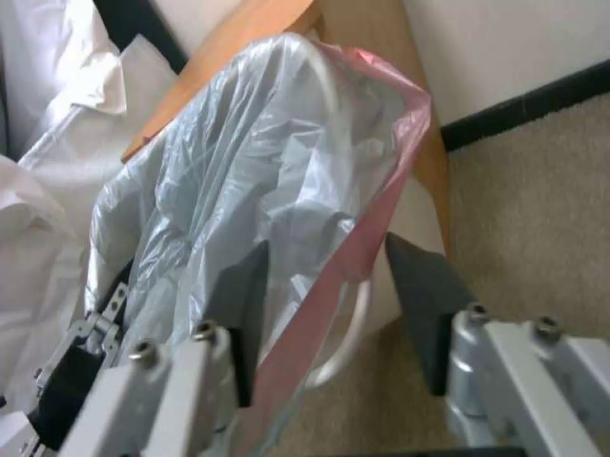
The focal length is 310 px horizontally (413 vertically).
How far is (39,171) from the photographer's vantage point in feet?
1.554

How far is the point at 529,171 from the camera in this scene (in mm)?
574

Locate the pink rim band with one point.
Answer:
(355, 254)

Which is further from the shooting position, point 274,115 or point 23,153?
point 23,153

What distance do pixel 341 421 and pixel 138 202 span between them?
1.537 ft

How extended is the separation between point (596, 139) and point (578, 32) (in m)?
0.142

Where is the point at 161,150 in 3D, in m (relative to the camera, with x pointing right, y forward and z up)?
(-0.095, 0.204, 0.039)

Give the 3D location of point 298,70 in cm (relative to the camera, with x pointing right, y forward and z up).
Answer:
(-0.3, 14.1, 5.4)

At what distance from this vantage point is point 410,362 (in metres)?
0.535

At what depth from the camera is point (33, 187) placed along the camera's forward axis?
38.3 centimetres

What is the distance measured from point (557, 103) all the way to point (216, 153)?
70.4cm

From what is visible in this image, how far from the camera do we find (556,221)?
505 millimetres

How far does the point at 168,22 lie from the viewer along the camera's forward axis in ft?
2.327

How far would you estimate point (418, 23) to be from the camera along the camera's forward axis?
58.4 centimetres

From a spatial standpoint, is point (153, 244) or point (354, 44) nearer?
point (153, 244)

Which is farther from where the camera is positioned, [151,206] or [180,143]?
[151,206]

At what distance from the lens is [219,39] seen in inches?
21.16

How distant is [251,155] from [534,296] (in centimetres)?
51.1
